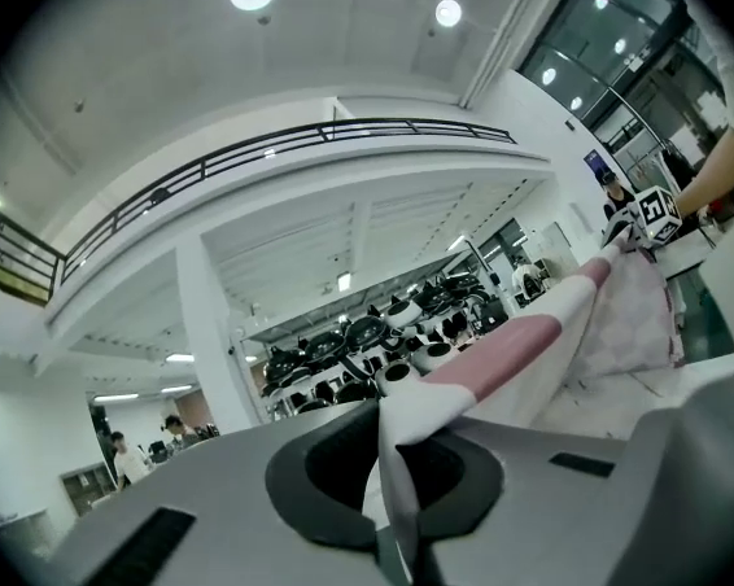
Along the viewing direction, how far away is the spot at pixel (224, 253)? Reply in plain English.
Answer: About 5.8 ft from the camera.
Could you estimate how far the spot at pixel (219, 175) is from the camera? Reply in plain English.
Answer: It's about 4.0 ft away.
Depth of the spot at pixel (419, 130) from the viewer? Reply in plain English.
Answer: Estimated at 7.3 ft.
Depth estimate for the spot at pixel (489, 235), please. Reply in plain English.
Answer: Roughly 15.0 ft.
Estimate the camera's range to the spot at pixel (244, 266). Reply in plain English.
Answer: That's 7.0 ft.
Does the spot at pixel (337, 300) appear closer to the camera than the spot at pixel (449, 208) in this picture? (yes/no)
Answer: Yes.
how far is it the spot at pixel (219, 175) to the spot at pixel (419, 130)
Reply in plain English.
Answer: About 8.1 ft, straight-line.
